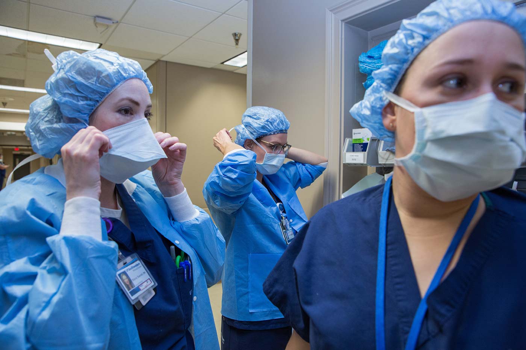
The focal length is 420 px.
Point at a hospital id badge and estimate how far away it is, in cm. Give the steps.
Pixel: (135, 280)
Endpoints: (126, 256), (145, 304)
Size in pixels = sqrt((145 - 126)**2 + (304 - 256)**2) = 52 px
Real size ~ 10.9 cm
Distance = focal length * real size / size in pixels = 420 * 10.9 / 52 = 88.0 cm
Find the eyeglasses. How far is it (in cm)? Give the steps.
Pixel: (277, 147)
Endpoints: (259, 141), (289, 150)
Size in pixels = sqrt((289 - 259)**2 + (150 - 141)**2) = 31 px
Real size ~ 11.6 cm
Distance = focal length * real size / size in pixels = 420 * 11.6 / 31 = 157.2 cm
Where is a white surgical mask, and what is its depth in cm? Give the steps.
Pixel: (130, 150)
Endpoints: (105, 178), (151, 128)
Size in pixels = sqrt((151 - 105)**2 + (178 - 128)**2) = 68 px
Real size ~ 15.0 cm
Distance = focal length * real size / size in pixels = 420 * 15.0 / 68 = 92.6 cm
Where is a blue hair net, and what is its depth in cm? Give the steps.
Pixel: (76, 95)
Endpoints: (30, 140), (118, 55)
Size in pixels = sqrt((118 - 30)**2 + (140 - 55)**2) = 122 px
Real size ~ 26.6 cm
Distance = focal length * real size / size in pixels = 420 * 26.6 / 122 = 91.6 cm
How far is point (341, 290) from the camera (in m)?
0.716
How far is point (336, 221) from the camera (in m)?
0.805
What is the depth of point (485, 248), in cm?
65.0
